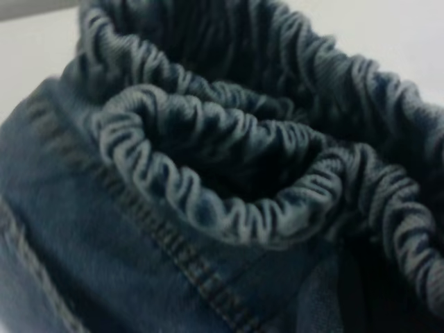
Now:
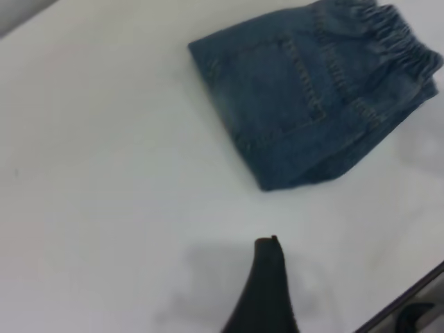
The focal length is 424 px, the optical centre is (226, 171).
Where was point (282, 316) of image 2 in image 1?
on the gripper
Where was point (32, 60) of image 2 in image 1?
out of view
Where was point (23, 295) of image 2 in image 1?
out of view
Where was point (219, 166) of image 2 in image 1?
out of view
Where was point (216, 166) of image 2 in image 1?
out of view
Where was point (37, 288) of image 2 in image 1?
out of view
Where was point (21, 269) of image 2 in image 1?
out of view
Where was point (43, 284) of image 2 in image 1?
out of view
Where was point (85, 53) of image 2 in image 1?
out of view
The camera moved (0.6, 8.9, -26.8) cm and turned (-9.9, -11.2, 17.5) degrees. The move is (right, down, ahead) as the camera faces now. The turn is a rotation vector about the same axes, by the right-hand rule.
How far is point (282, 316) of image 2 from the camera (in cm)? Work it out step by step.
Same point in image 1: it moves with the camera, so can't triangulate
Estimated depth: about 8.7 cm
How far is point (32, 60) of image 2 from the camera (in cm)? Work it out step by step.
Same point in image 1: out of view, so can't triangulate
Estimated depth: about 52.8 cm
